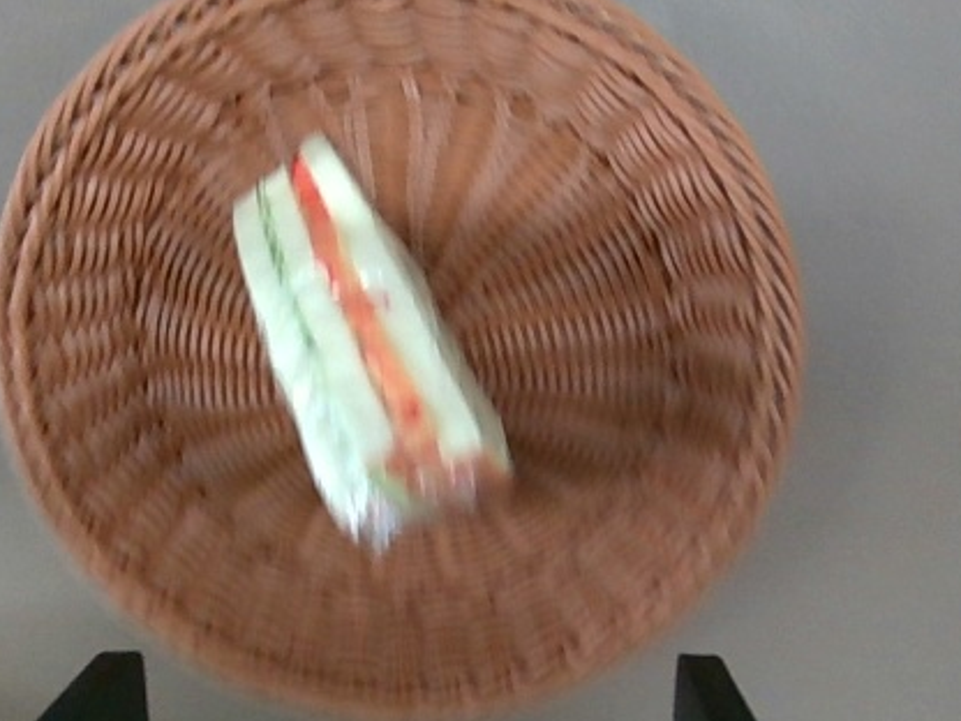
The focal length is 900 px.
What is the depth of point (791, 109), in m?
0.344
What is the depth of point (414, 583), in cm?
39.5
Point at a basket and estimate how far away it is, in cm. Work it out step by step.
Position in the image: (567, 181)
Endpoints: (41, 507), (752, 151)
Size in pixels = sqrt((752 - 41)^2 + (507 - 151)^2) = 795 px
Real size ≈ 29.0 cm
Distance = focal length * real size / size in pixels = 900 * 29.0 / 795 = 32.8 cm
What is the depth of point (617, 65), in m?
0.297
